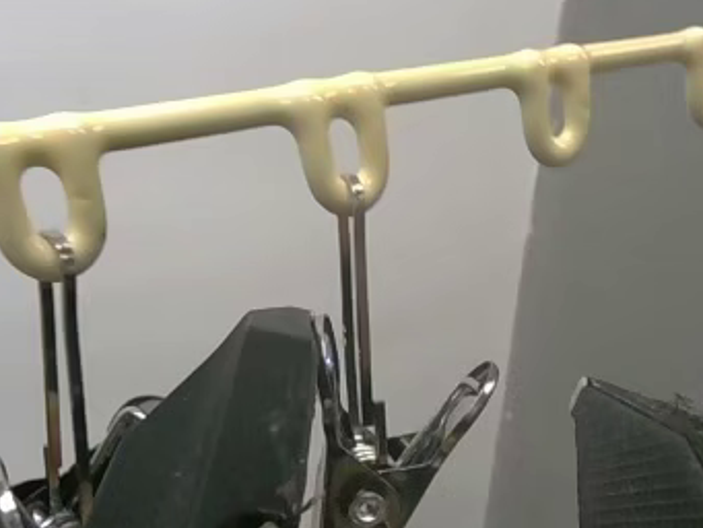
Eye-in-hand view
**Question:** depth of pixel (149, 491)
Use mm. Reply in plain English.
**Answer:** It's 67 mm away.

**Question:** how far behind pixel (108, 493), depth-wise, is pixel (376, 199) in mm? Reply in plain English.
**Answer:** Looks like 89 mm.

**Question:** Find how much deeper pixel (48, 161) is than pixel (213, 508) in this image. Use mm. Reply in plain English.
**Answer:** Estimated 54 mm.

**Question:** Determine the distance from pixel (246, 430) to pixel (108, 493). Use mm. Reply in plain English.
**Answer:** About 13 mm.

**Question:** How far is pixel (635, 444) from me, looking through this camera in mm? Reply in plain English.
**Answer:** Depth: 86 mm.

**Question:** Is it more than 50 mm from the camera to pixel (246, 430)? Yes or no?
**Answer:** Yes

